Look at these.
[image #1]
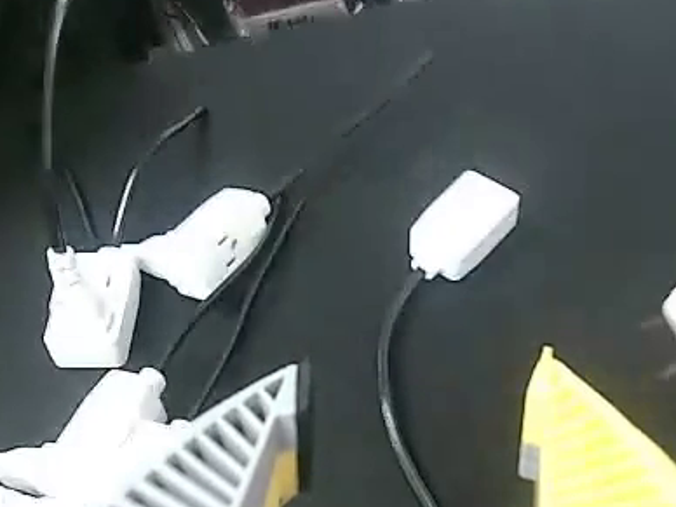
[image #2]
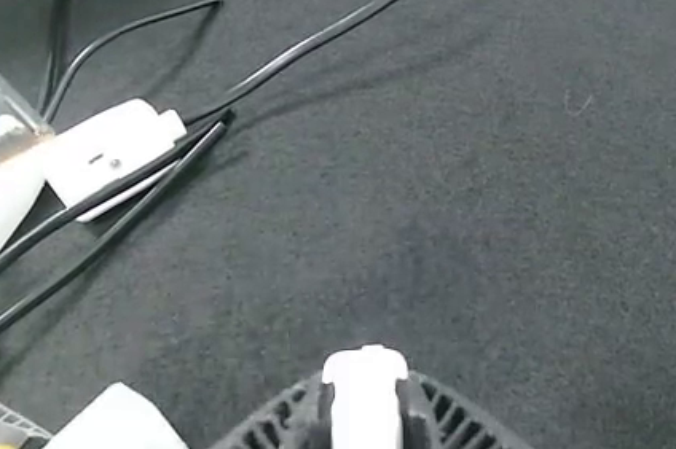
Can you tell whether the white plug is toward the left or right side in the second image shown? left
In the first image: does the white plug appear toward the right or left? right
